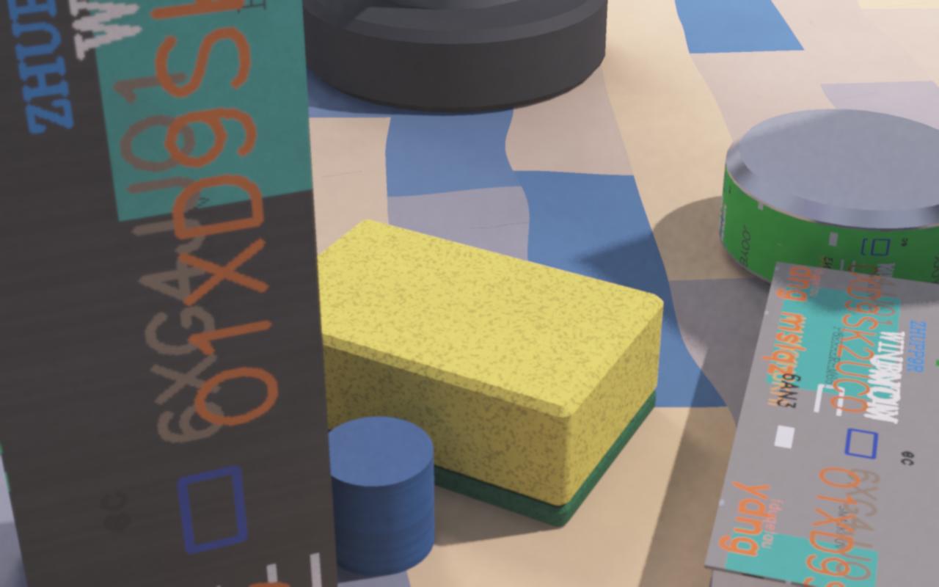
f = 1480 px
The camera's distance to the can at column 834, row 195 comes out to 461 mm.
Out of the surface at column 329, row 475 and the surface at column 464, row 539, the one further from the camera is the surface at column 464, row 539.
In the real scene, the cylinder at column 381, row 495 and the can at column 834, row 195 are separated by 191 mm, point to point.
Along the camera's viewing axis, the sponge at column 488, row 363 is 376 mm out.
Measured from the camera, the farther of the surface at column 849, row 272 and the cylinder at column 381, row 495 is the surface at column 849, row 272.
